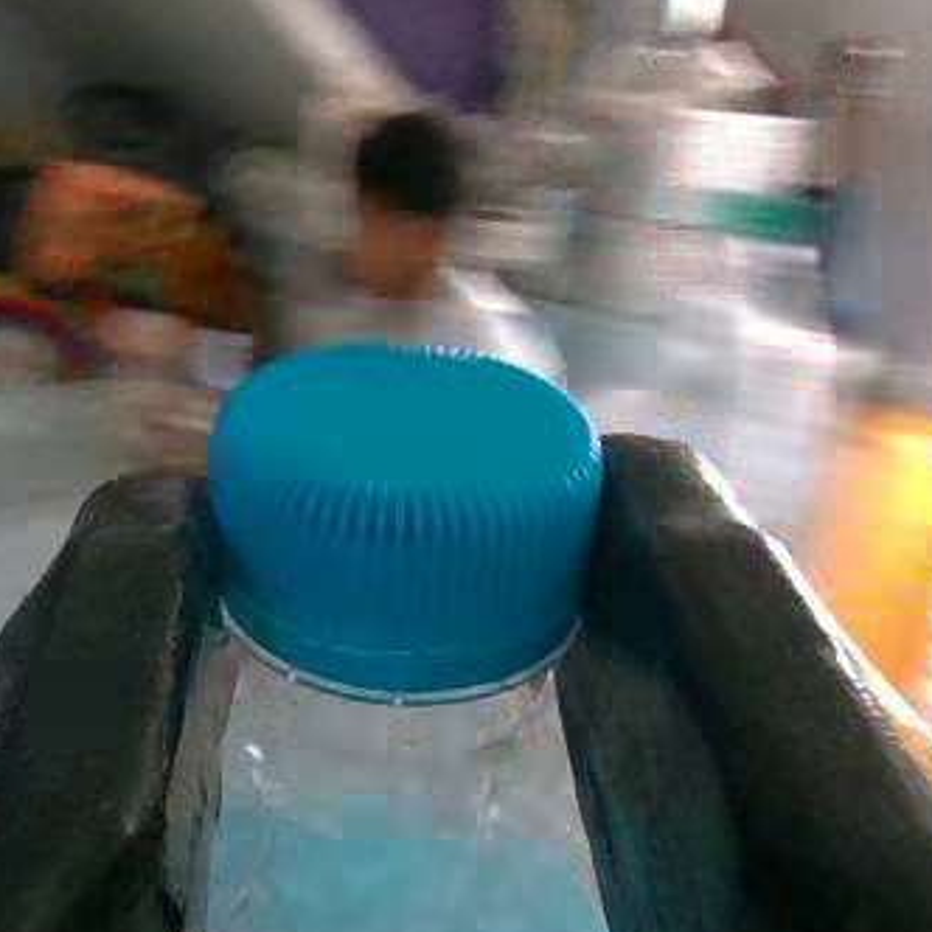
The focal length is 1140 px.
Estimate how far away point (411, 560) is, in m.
0.077
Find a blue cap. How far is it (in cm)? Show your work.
Location: (400, 492)
Edges: (213, 507), (588, 538)
Size in the image = √((588 − 213)² + (538 − 507)²) = 376 px
Real size ≈ 2.7 cm
Depth = focal length × real size / size in the image = 1140 × 2.7 / 376 = 8.2 cm
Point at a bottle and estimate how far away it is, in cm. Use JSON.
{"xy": [405, 576], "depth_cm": 7.8}
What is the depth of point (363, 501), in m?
0.078
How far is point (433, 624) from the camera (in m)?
0.079
